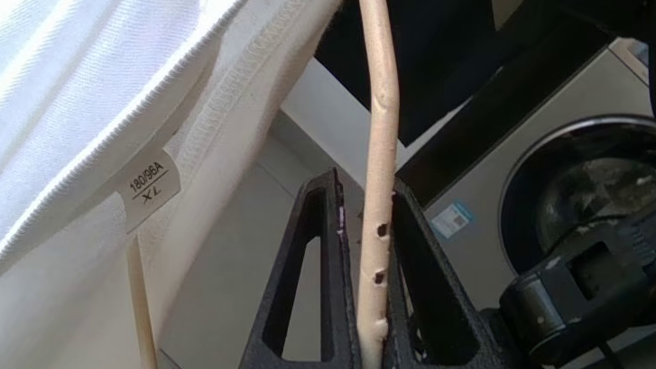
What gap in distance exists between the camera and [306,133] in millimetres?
1520

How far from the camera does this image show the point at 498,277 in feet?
4.89

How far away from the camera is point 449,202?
1478 millimetres

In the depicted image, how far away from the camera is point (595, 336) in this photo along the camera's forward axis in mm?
524

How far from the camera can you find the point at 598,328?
521 mm
